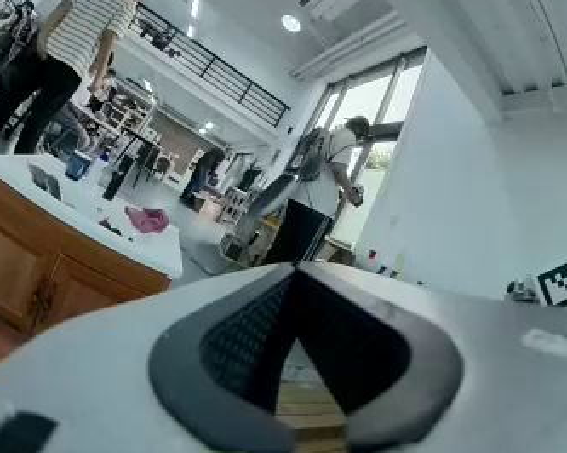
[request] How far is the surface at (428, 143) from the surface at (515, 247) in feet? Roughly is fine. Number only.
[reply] 5
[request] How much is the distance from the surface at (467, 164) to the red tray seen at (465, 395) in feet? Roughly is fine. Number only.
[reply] not found
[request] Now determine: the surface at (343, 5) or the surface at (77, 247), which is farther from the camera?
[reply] surface at (343, 5)
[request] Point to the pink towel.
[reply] (145, 217)
